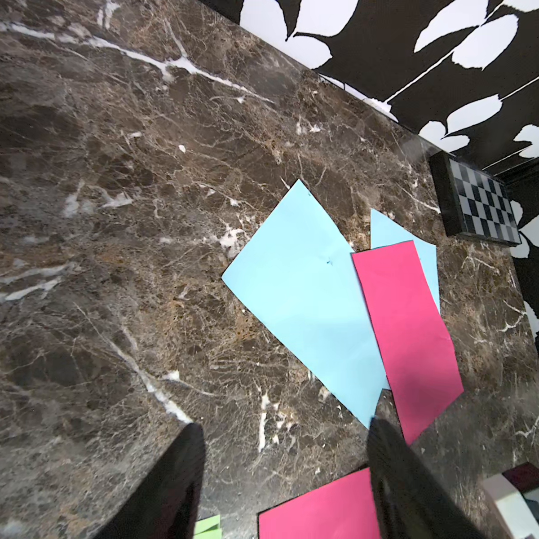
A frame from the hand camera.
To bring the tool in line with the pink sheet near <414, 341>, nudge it right.
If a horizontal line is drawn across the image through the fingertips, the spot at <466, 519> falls below it.
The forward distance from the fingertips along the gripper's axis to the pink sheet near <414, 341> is 0.238 m.
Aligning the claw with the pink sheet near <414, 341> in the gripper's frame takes 0.168 m to the right and 0.171 m down.
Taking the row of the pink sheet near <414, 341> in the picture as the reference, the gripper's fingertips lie below it.
